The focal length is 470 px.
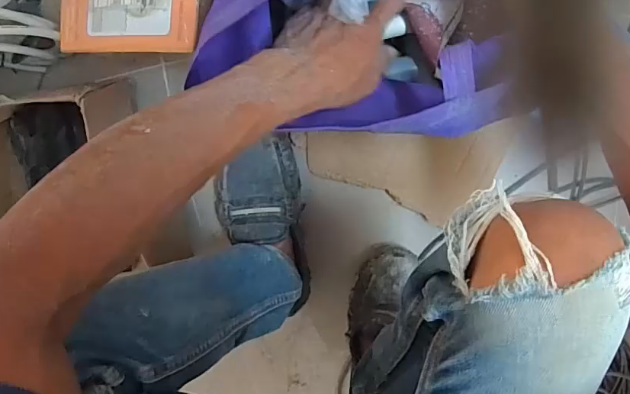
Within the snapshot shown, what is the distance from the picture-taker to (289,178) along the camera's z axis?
0.575m

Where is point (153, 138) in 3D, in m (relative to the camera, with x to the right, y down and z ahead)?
(-0.089, -0.031, 0.245)

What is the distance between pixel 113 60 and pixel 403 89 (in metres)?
0.369

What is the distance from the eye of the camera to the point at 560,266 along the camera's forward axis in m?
0.197

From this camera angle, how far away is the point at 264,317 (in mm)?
490

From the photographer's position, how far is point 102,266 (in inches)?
8.48

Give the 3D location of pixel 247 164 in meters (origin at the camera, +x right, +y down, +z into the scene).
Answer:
(-0.083, -0.040, 0.577)

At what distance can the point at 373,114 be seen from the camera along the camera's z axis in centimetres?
40.0

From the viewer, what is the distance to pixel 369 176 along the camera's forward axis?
59.5cm

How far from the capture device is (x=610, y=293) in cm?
19.4

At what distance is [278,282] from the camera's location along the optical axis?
1.724 feet

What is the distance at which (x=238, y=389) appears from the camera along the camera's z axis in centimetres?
75.5

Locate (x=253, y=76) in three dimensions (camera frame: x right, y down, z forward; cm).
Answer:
(-4.2, -7.9, 30.3)
